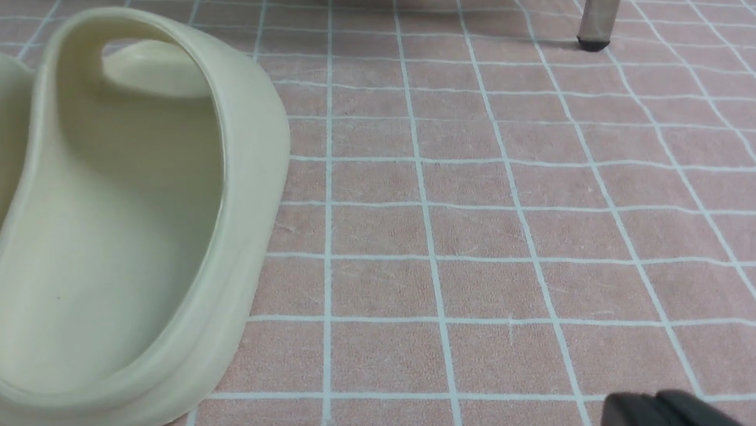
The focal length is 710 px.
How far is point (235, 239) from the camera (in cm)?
28.1
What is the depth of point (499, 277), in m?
0.326
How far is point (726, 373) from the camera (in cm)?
29.4
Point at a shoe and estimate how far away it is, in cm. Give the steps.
Pixel: (115, 298)
Edges: (12, 206), (258, 273)
Size in the image = sqrt((258 - 12)**2 + (273 - 206)**2) = 255 px
True size ~ 9.7 cm
Depth = focal length * true size / size in the image = 710 * 9.7 / 255 = 27.0 cm
